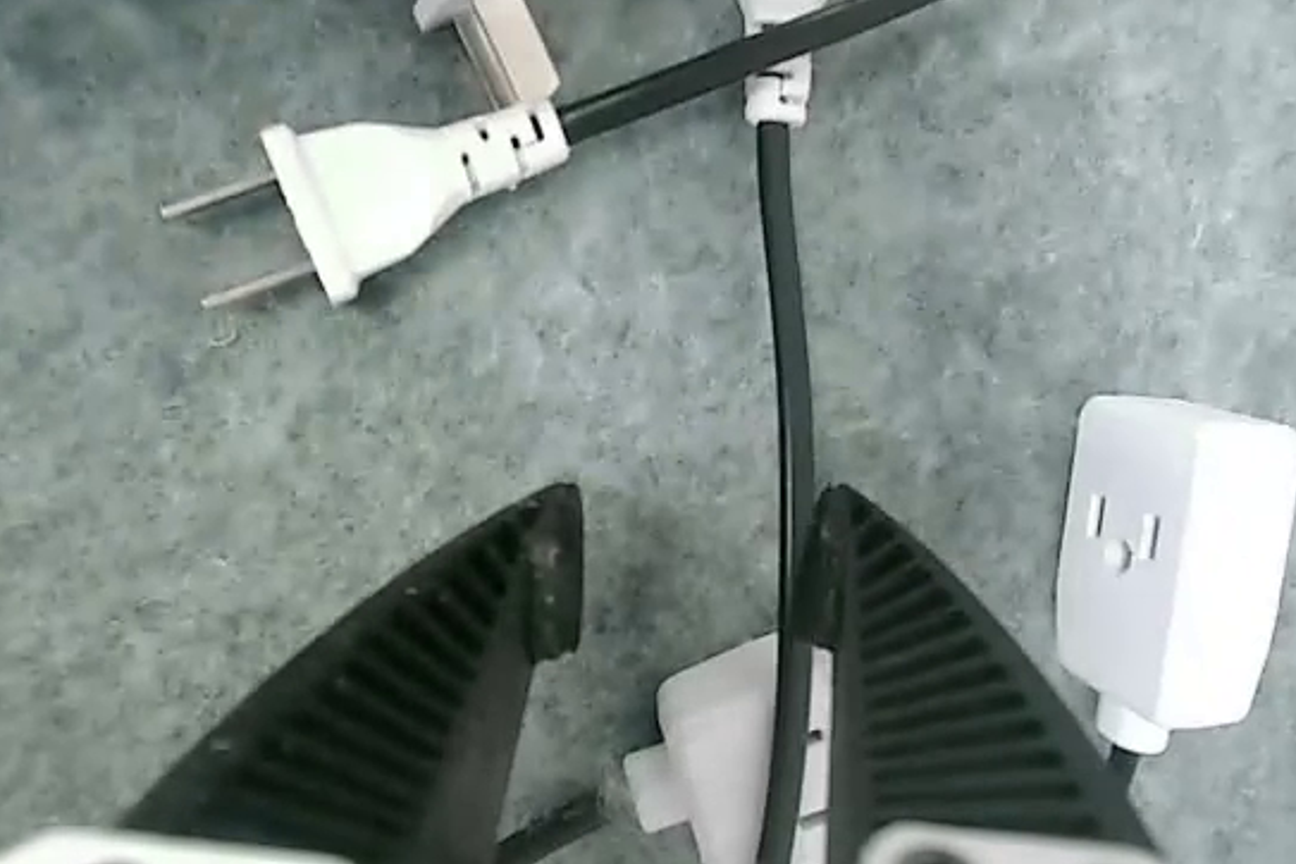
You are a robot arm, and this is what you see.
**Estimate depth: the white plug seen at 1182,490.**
approximately 163 mm

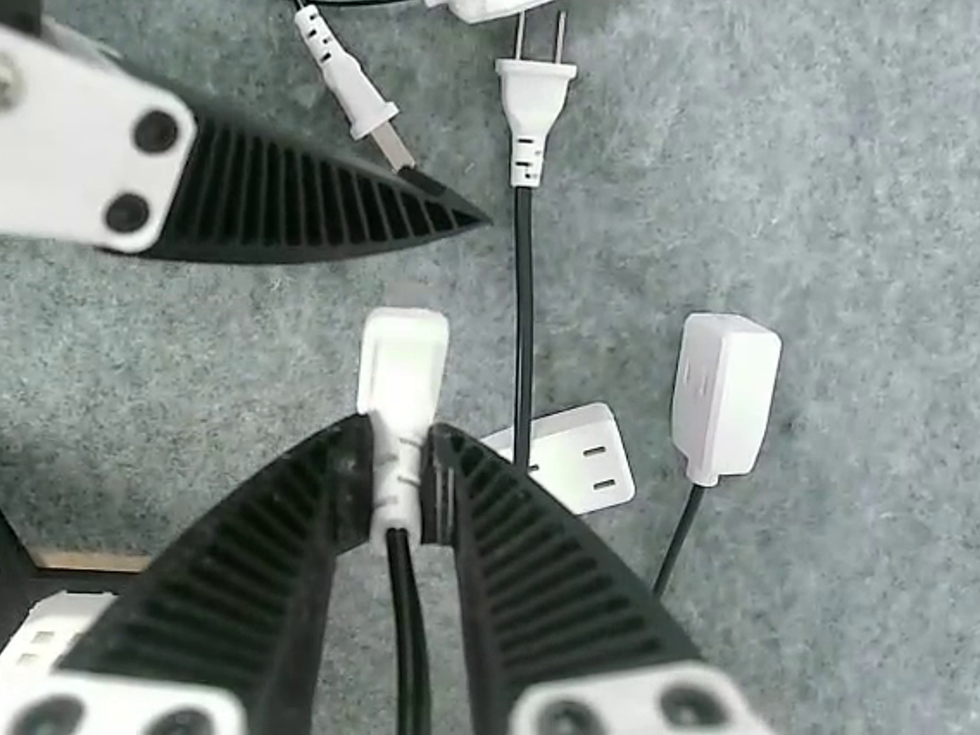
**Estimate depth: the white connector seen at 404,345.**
approximately 135 mm

